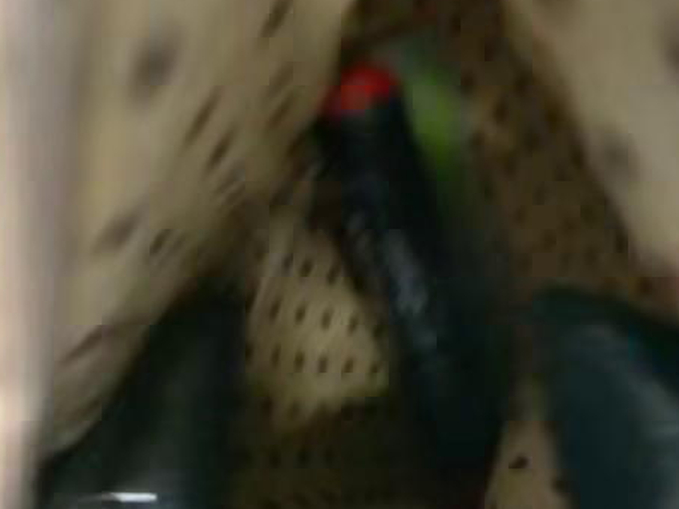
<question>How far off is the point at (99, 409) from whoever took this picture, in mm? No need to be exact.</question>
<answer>59</answer>
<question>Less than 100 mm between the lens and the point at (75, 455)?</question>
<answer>yes</answer>
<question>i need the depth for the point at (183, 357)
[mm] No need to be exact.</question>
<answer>63</answer>
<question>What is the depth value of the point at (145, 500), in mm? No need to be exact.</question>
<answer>52</answer>
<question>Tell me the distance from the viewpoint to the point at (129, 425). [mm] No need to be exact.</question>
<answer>57</answer>
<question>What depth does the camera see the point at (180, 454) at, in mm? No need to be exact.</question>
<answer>56</answer>
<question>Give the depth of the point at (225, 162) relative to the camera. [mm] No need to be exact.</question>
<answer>63</answer>
